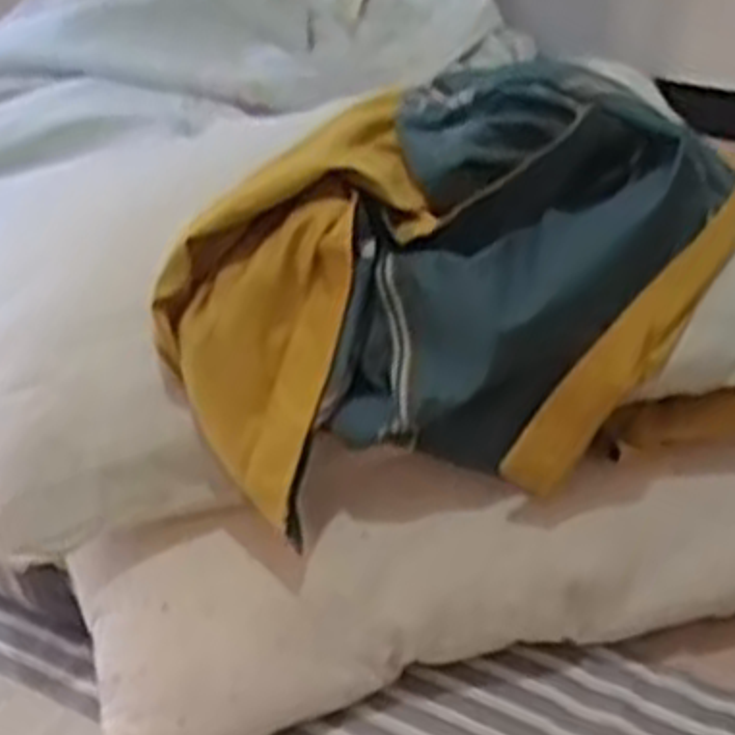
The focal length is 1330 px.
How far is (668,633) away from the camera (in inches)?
37.38

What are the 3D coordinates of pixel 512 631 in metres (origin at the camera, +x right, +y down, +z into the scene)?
(0.102, 0.185, 0.921)

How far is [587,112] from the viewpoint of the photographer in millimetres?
898

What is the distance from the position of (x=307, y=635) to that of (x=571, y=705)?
0.642 feet

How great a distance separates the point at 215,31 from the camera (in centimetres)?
121.7

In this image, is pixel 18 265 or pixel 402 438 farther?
pixel 18 265

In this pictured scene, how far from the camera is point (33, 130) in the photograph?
1.206 metres

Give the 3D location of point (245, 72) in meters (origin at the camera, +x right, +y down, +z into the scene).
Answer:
(-0.106, -0.256, 1.195)

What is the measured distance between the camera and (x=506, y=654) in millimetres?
950

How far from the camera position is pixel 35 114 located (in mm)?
1211

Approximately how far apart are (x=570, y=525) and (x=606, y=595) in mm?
58

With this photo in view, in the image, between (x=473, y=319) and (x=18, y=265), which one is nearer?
(x=473, y=319)

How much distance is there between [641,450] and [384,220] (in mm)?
235

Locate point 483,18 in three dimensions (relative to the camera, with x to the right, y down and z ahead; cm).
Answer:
(11.0, -32.8, 130.1)

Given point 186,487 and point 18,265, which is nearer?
point 186,487

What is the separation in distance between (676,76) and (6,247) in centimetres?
137.8

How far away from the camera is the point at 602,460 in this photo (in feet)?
3.031

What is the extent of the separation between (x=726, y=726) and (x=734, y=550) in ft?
0.404

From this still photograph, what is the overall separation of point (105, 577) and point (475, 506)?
26.9 centimetres

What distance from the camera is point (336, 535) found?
2.955ft

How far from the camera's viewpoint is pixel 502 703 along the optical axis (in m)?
0.931
